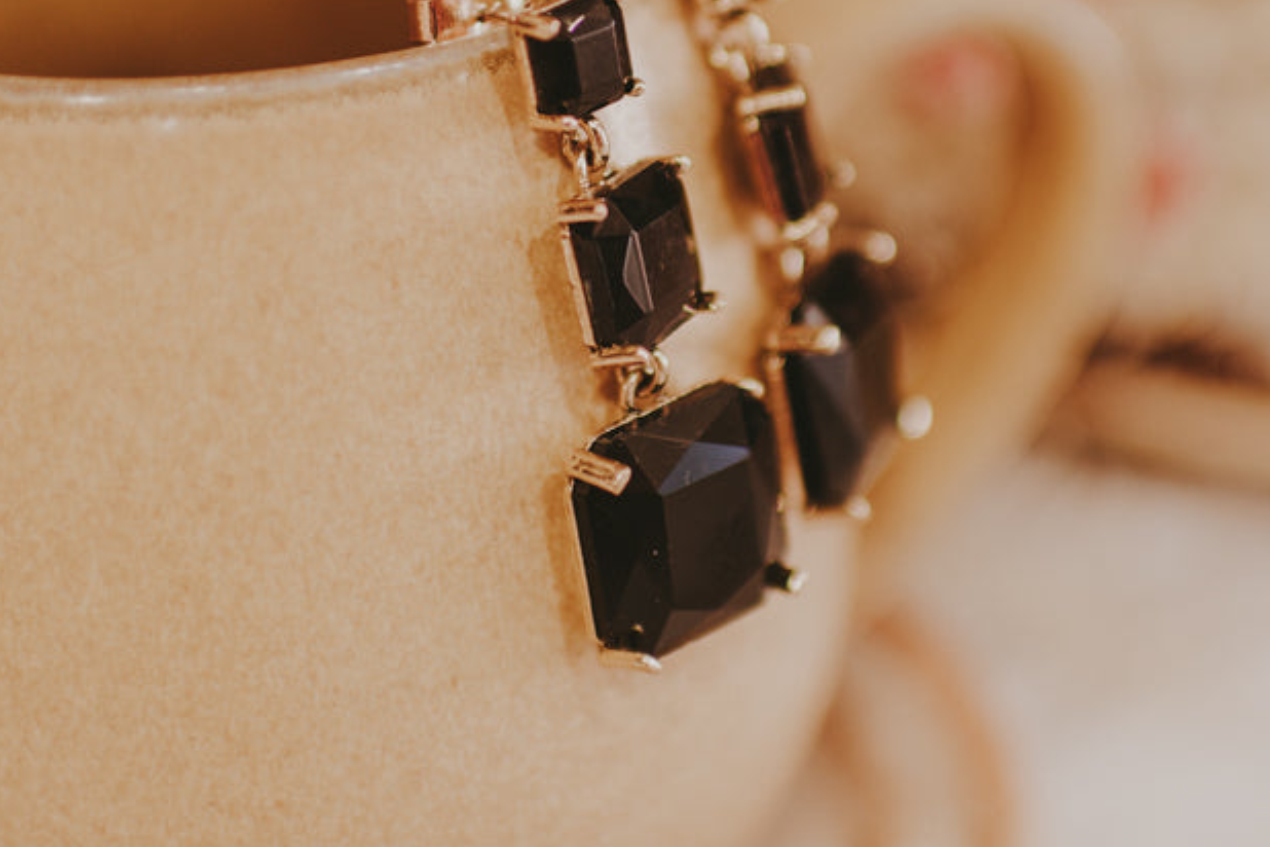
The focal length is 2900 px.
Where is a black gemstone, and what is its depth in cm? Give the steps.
Pixel: (681, 521)
Edge pixels: (631, 648), (734, 385)
Size in the image = sqrt((734 - 631)**2 + (648 - 385)**2) = 282 px
True size ~ 2.0 cm
Depth = focal length * true size / size in the image = 2900 * 2.0 / 282 = 20.6 cm
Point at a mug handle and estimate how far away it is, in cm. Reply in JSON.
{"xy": [1053, 190], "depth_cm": 26.2}
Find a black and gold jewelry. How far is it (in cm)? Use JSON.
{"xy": [648, 284], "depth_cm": 19.7}
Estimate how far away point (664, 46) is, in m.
0.210
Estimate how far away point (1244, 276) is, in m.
0.301
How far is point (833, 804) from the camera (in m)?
0.257
